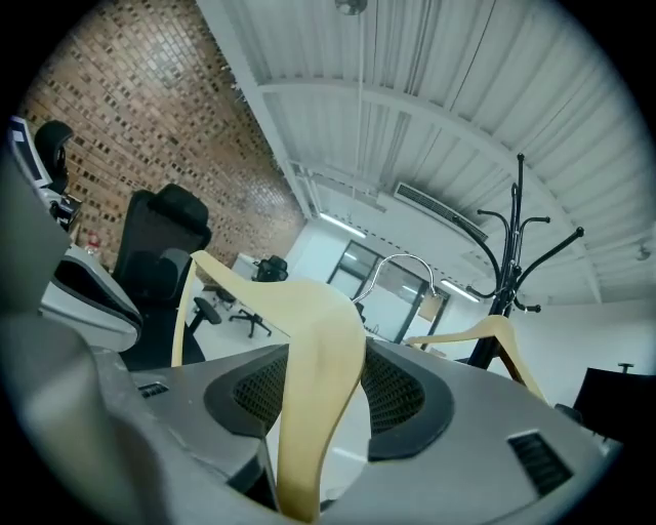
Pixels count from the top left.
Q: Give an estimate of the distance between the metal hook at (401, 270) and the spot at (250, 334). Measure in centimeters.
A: Roughly 579.7 cm in a straight line.
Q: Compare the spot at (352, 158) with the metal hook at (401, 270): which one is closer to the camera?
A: It's the spot at (352, 158).
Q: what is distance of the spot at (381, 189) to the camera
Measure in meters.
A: Depth: 3.026 m.
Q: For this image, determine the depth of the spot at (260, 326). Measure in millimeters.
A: Depth: 3145 mm.
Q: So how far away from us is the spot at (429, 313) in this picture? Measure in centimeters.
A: Depth: 554.2 cm.
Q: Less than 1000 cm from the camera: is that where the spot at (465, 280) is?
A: Yes.
